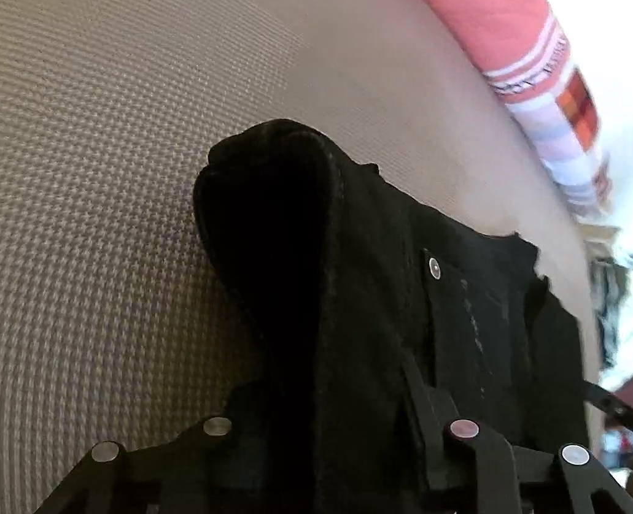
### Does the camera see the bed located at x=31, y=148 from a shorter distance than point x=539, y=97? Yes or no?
yes

